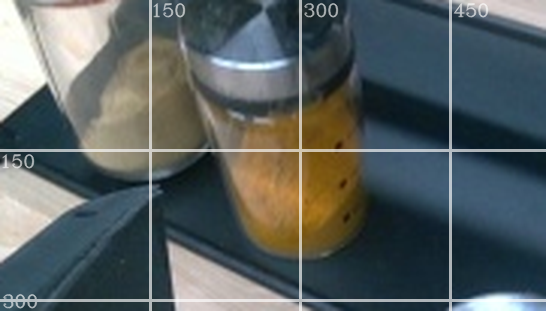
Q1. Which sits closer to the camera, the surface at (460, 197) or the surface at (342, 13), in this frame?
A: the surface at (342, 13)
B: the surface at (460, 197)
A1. A

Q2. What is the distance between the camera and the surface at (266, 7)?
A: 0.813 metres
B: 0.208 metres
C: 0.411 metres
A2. B

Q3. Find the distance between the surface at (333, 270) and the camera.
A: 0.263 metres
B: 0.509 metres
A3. A

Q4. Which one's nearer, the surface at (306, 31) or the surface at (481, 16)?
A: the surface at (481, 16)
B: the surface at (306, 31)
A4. B

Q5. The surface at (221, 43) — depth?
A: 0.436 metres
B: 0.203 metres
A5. B

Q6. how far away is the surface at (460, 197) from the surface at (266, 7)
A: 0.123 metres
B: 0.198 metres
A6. A

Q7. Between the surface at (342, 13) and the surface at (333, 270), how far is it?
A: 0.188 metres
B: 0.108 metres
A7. B

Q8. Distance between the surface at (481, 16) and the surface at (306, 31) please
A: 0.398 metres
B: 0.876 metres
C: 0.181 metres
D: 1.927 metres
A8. C

